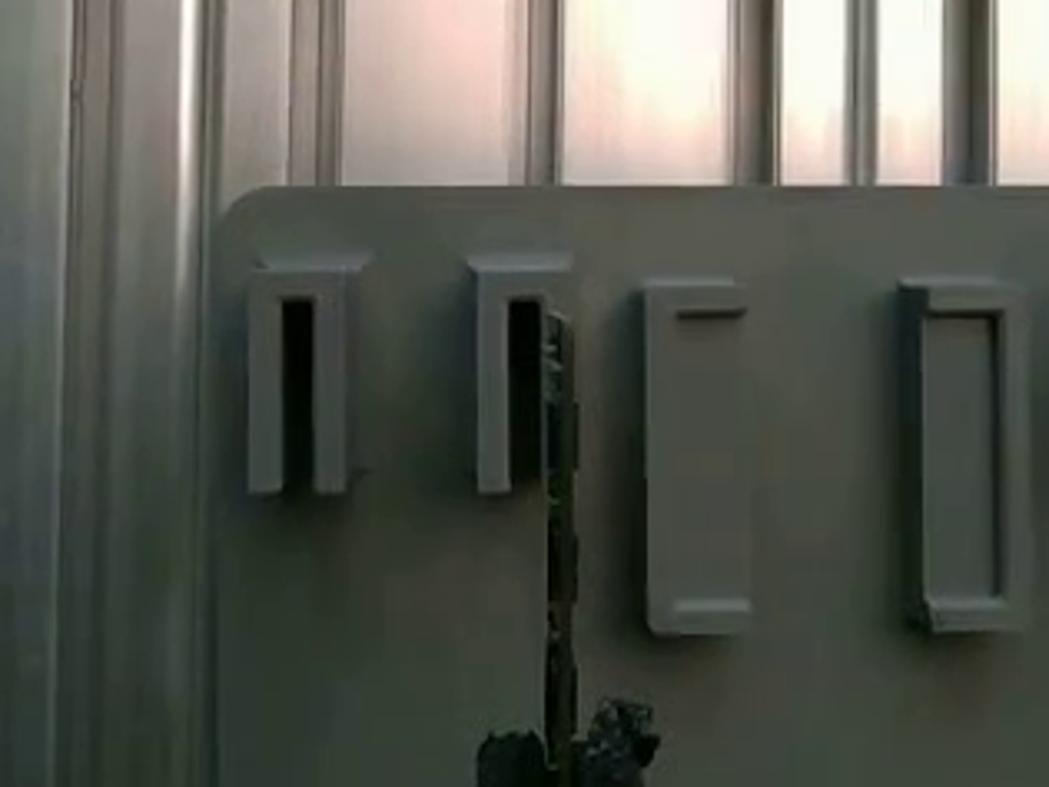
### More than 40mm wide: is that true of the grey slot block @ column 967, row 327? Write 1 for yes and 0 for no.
0

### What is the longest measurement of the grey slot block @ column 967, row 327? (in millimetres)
59mm

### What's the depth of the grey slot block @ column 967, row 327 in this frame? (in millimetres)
223mm

